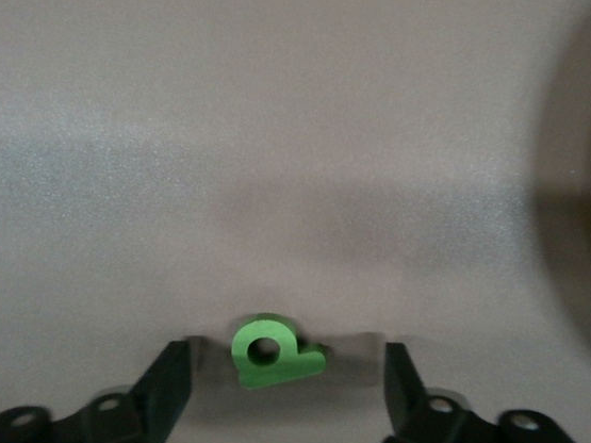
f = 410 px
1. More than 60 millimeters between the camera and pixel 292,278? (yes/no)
Yes
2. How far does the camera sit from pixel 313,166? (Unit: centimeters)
15.2 centimeters
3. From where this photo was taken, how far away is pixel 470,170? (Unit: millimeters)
152 millimeters
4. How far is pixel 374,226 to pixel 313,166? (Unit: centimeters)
3.2 centimeters
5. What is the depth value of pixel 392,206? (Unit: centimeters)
15.3 centimeters
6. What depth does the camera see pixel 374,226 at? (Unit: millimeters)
154 millimeters
